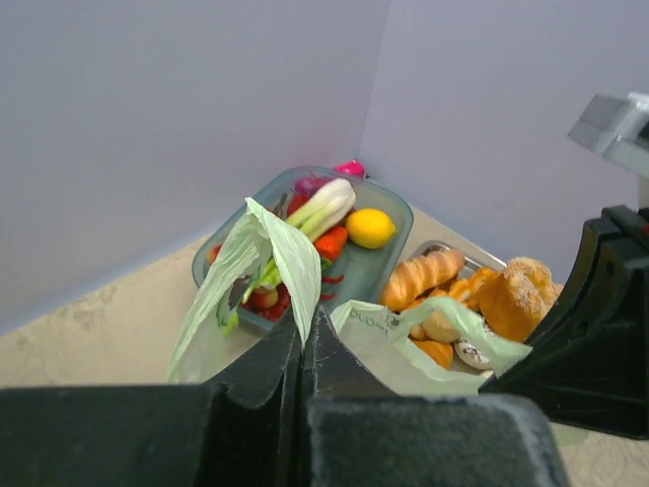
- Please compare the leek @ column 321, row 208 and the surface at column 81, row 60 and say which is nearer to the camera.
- The surface at column 81, row 60, it seems.
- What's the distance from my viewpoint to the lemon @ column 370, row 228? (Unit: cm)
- About 66.2 centimeters.
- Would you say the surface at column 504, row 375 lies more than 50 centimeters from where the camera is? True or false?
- false
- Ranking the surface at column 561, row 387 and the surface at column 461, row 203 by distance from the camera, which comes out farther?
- The surface at column 461, row 203 is deeper.
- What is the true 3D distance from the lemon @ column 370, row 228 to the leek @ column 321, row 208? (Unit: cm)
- That's roughly 10.2 centimeters.
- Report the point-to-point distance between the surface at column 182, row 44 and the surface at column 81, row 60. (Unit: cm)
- roughly 11.7 centimeters
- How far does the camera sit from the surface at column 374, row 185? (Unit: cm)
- Somewhere near 72.2 centimeters.
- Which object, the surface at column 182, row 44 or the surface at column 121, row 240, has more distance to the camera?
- The surface at column 121, row 240 is farther.
